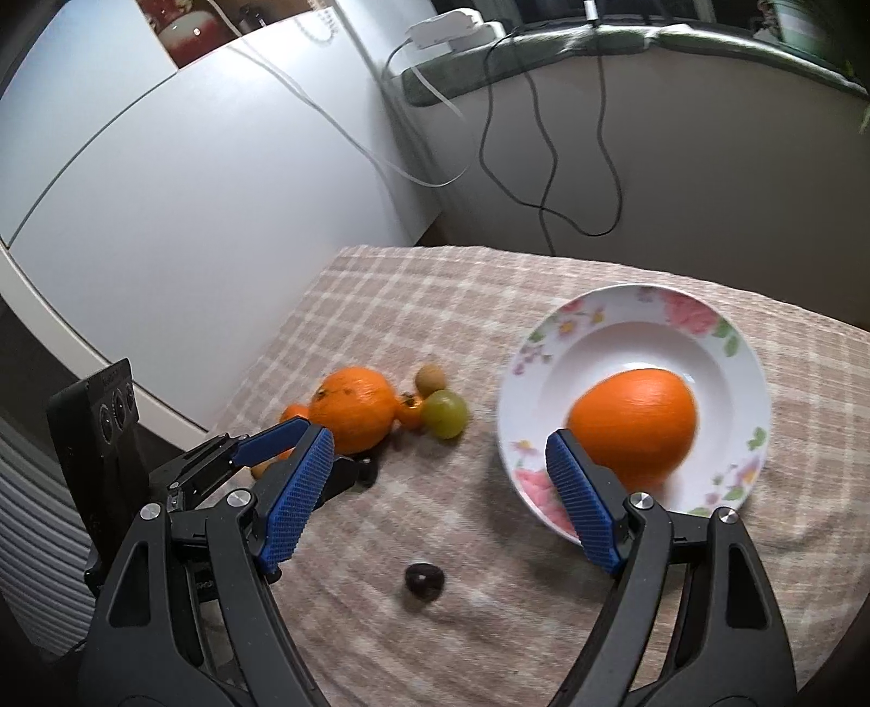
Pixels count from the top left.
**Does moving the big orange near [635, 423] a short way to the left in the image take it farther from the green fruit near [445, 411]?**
No

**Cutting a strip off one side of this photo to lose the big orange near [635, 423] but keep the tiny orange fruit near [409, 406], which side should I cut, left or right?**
Right

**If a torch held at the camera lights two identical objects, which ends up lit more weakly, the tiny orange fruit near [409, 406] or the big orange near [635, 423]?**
The tiny orange fruit

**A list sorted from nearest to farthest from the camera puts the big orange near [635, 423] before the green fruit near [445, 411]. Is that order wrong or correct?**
Correct

